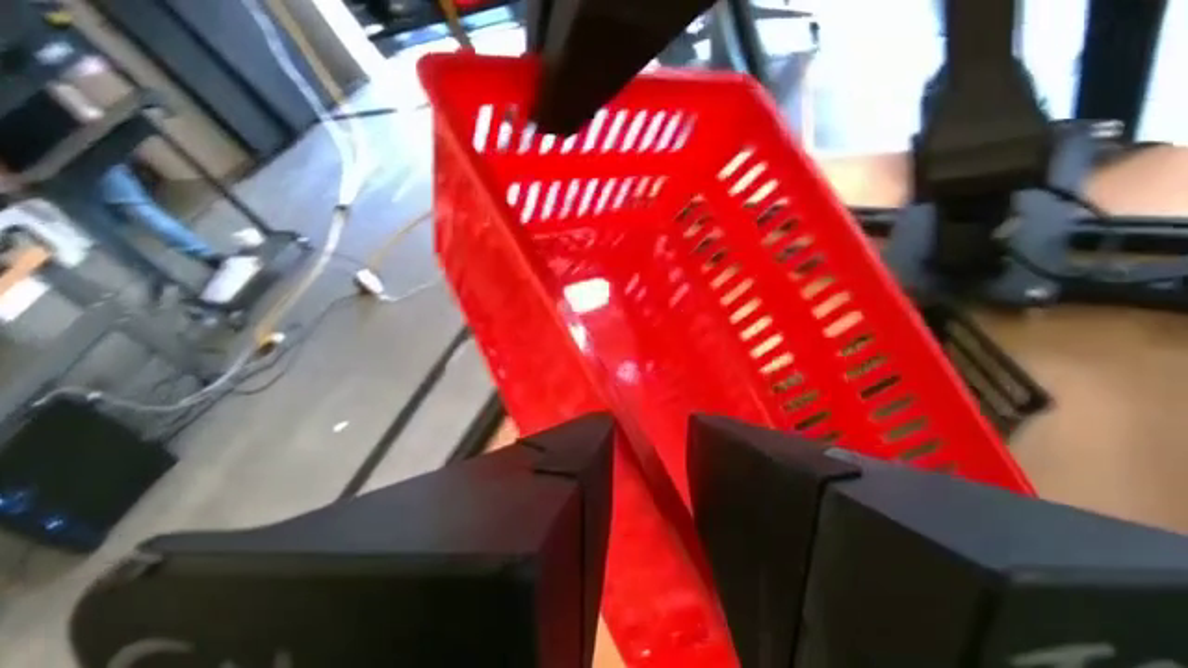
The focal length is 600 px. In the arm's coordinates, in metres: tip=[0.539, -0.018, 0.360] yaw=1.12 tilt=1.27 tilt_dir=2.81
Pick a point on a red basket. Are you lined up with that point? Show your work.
Red basket: at (674, 286)
Where the gripper would land if lowered vertically: (664, 459)
Gap right in the picture ≈ 0.000 m
Gap up in the picture ≈ 0.127 m
Picture right, in the arm's axes = (cos(yaw), sin(yaw)) = (cos(1.12), sin(1.12)) = (0.436, 0.900)
Picture up, in the arm's axes = (-sin(yaw), cos(yaw)) = (-0.900, 0.436)
Move = gap right · picture right + gap up · picture up = 0.000 · (0.436, 0.900) + 0.127 · (-0.900, 0.436) = (-0.114, 0.055) m
Target = tip + move = (0.539, -0.018) + (-0.114, 0.055) = (0.425, 0.037) m
Distance to move = √((-0.114)² + 0.055²) = 0.127 m
Lined up (within 0.02 m)? 0.127 ≥ 0.02, so no
